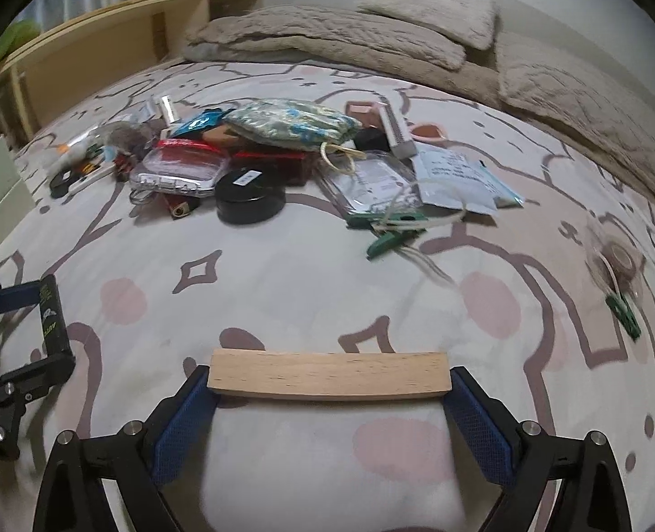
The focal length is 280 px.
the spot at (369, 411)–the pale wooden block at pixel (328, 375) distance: 2.4cm
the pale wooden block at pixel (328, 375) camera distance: 10.0cm
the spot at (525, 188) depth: 23.7cm
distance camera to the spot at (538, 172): 27.3cm
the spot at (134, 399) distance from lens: 9.4cm
